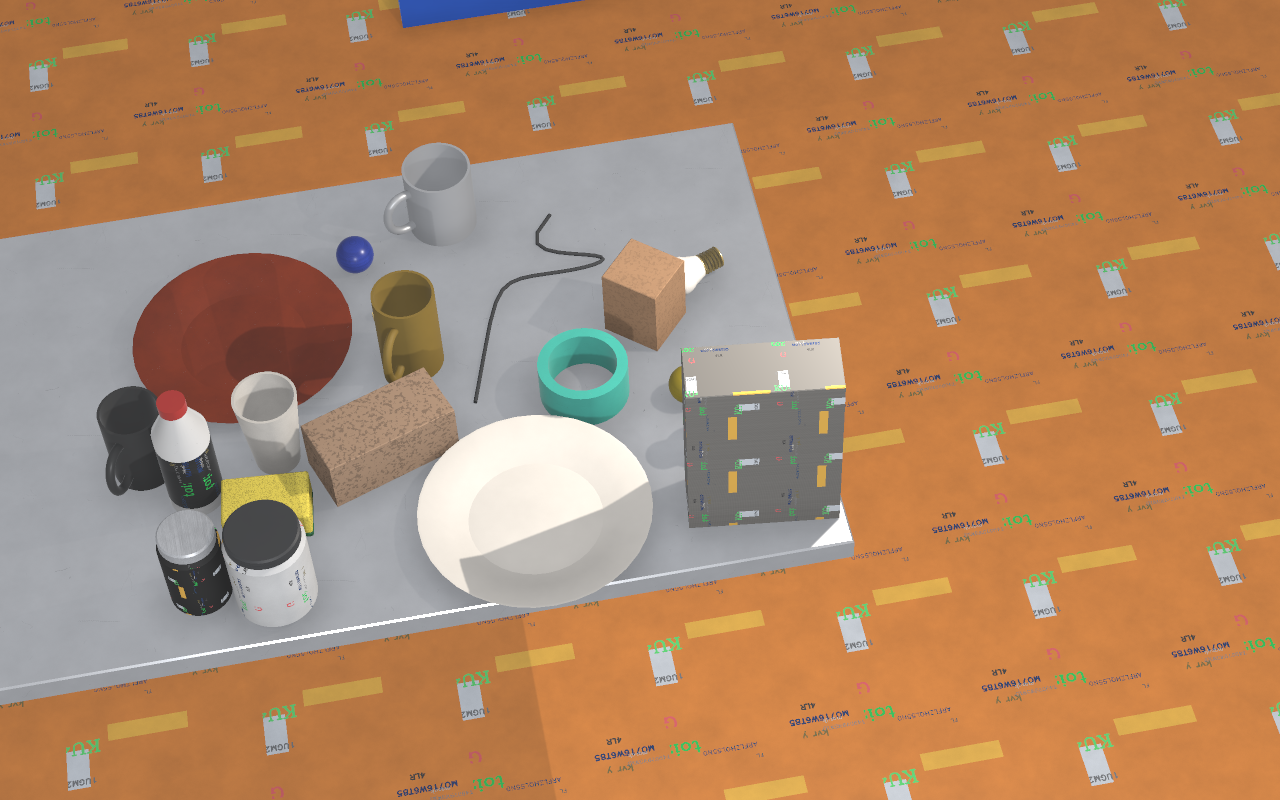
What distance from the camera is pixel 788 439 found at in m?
2.592

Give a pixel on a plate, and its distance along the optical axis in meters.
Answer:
(534,511), 2.722 meters

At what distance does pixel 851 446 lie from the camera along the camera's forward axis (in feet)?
12.799

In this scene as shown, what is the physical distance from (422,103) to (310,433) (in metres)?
1.751

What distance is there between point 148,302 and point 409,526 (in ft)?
1.480

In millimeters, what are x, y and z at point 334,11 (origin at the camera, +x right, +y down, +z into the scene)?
(-542, -689, 4527)

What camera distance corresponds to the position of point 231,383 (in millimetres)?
2843

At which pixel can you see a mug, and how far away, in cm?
(130, 439), 268.9 cm

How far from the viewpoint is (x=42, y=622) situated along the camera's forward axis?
2.661m

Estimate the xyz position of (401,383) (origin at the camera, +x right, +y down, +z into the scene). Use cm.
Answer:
(-25.7, -1.8, 275.4)

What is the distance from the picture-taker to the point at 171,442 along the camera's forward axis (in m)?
2.642

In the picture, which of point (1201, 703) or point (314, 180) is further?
point (314, 180)

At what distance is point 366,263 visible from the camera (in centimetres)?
291.8

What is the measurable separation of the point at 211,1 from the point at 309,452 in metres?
2.007

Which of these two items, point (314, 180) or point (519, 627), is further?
point (314, 180)

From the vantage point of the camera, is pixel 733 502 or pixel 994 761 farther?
pixel 994 761

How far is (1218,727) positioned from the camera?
3.580 meters

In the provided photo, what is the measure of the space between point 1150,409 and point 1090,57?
765 millimetres

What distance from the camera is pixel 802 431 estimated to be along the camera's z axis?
8.474 feet
